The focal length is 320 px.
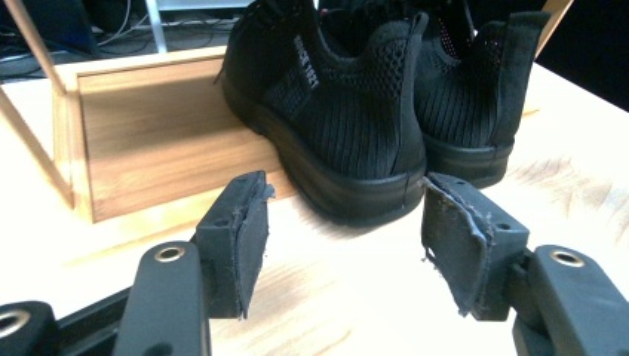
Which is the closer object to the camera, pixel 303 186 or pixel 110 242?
pixel 110 242

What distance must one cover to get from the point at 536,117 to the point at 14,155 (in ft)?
1.666

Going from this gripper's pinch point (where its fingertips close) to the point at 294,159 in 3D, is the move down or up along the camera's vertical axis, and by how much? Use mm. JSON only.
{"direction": "up", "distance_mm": 21}

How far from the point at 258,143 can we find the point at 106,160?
11.6cm

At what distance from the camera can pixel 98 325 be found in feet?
0.203

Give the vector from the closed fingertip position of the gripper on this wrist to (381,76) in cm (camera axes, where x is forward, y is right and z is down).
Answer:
(7.1, 2.9, -6.6)

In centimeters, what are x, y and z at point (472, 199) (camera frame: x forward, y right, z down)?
(8.5, 4.2, 0.6)

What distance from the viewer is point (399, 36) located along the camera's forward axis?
6.98 inches

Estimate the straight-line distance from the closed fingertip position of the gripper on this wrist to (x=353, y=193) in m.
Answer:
0.088

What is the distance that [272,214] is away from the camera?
235 millimetres

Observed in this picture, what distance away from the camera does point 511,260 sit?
0.237 ft

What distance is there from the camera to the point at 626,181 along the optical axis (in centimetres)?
31.4

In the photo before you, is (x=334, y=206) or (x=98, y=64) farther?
(x=98, y=64)

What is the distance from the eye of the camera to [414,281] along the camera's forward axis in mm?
213

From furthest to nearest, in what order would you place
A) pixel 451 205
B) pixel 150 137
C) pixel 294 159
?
1. pixel 150 137
2. pixel 294 159
3. pixel 451 205

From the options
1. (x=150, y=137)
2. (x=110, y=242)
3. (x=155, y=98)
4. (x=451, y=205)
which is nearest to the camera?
(x=451, y=205)

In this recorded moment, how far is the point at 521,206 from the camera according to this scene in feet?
0.886

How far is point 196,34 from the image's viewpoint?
175.8 centimetres

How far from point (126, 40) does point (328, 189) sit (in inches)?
73.06

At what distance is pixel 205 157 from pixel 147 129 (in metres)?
0.060

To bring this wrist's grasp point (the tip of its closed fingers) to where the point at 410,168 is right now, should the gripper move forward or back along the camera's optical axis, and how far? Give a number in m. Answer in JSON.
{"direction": "forward", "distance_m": 0.089}

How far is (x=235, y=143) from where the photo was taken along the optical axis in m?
0.273

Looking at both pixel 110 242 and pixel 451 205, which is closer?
pixel 451 205

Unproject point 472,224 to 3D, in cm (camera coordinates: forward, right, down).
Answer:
(7.7, 3.8, 1.1)

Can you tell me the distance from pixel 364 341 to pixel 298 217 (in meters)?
0.093

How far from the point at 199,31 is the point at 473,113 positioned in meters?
1.897

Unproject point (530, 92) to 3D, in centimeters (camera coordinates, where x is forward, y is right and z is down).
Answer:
(41.8, 28.2, -11.2)
